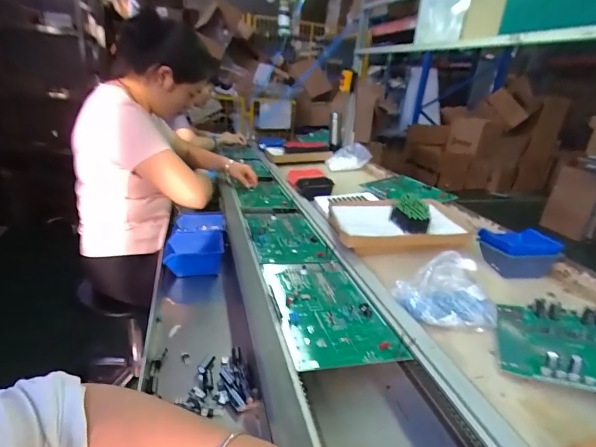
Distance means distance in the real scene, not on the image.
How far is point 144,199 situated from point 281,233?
455mm

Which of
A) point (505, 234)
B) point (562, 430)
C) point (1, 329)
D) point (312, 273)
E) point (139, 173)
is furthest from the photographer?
point (1, 329)

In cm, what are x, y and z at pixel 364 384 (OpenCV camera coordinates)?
(12.1, 29.6, 63.2)

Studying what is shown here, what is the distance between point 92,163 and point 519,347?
1.128m

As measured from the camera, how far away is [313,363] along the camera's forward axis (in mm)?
497

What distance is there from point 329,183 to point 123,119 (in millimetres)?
714

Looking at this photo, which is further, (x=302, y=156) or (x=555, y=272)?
(x=302, y=156)

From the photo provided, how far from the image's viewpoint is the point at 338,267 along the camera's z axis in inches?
31.59

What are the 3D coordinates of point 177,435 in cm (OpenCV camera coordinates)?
(-9.6, 17.0, 27.0)

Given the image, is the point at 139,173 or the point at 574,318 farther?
the point at 139,173

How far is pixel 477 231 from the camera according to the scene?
877mm

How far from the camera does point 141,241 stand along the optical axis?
1057 mm

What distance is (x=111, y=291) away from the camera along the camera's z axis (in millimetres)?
1083

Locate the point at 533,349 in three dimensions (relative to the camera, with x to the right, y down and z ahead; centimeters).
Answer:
(36.3, 19.6, 54.2)

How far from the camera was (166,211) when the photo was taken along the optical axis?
3.646 feet

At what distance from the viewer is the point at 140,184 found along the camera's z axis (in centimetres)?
102.9

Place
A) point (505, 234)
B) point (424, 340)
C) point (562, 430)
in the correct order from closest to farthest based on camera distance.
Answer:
point (562, 430), point (424, 340), point (505, 234)

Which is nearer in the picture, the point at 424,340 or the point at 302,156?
the point at 424,340

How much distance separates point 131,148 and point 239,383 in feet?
2.498

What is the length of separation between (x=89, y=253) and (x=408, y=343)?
94.1 centimetres

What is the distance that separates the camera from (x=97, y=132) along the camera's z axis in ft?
3.338

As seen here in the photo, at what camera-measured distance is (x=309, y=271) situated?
76.6 cm

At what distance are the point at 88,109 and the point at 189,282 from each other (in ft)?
2.086
